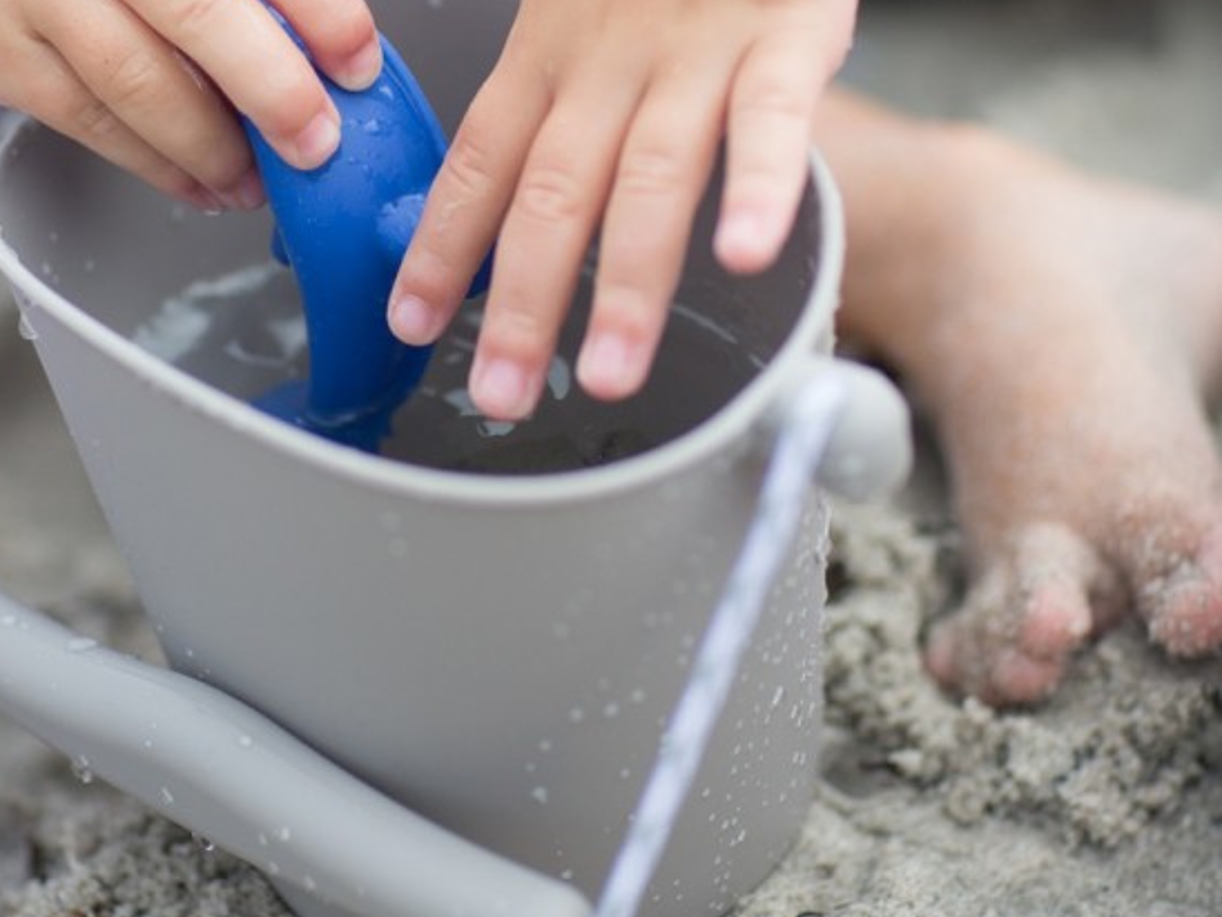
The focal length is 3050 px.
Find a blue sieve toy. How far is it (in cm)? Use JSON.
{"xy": [355, 251], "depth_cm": 57.7}
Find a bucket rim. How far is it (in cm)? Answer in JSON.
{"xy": [429, 478], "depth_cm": 50.1}
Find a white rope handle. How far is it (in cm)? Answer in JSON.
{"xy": [714, 665], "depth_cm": 51.2}
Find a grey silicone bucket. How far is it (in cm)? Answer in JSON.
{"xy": [415, 587], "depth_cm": 52.3}
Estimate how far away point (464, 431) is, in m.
0.620
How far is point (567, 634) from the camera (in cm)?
52.7
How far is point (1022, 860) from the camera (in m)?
0.620
